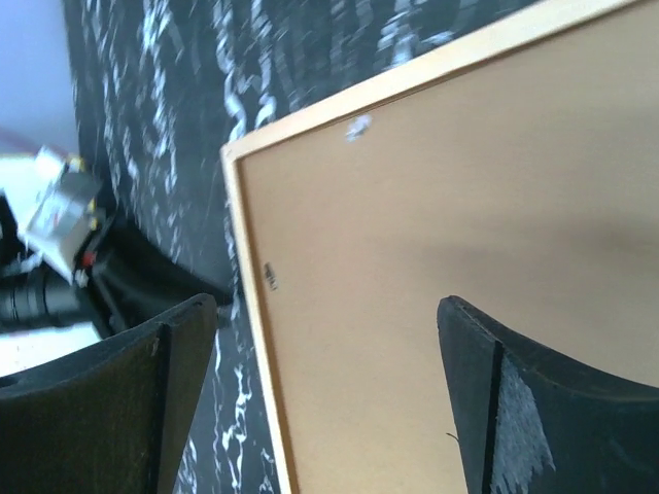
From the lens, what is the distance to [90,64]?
59.0 cm

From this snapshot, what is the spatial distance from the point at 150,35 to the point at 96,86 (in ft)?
0.54

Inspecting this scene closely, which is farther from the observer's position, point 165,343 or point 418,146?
point 418,146

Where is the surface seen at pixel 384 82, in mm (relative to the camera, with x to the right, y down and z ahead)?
(33, -97, 262)

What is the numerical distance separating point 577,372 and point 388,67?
0.23 meters

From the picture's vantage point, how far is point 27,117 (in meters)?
0.65

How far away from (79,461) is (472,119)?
22.7 centimetres

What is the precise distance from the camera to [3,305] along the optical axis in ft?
1.17

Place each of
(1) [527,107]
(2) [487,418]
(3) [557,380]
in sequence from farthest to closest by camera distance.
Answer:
(1) [527,107], (2) [487,418], (3) [557,380]

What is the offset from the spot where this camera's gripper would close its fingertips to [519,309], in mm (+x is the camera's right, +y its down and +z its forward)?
(103, 14, 83)

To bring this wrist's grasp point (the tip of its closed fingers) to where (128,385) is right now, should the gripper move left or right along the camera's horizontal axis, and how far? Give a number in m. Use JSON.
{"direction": "left", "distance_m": 0.038}

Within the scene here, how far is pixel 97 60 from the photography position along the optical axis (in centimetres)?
57.1

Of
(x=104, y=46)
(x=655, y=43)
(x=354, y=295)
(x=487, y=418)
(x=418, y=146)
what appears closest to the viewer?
(x=487, y=418)

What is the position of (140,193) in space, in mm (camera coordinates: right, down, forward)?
(-223, -63, 538)

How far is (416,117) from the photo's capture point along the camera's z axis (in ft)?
0.86

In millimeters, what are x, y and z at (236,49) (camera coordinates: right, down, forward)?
(-77, -164, 374)

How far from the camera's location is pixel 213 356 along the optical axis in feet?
1.56

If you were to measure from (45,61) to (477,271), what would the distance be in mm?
699

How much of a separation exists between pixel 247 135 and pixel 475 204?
20.4cm

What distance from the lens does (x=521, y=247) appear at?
0.749ft

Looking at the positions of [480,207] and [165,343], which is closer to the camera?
[165,343]

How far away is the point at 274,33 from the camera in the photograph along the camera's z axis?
339 millimetres

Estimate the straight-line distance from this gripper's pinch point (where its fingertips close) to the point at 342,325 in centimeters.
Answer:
18.2

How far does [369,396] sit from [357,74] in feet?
0.72

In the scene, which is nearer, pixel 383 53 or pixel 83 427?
pixel 83 427

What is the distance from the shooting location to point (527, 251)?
0.23 meters

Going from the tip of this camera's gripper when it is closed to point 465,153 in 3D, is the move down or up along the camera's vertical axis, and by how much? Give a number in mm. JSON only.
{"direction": "up", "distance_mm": 70}
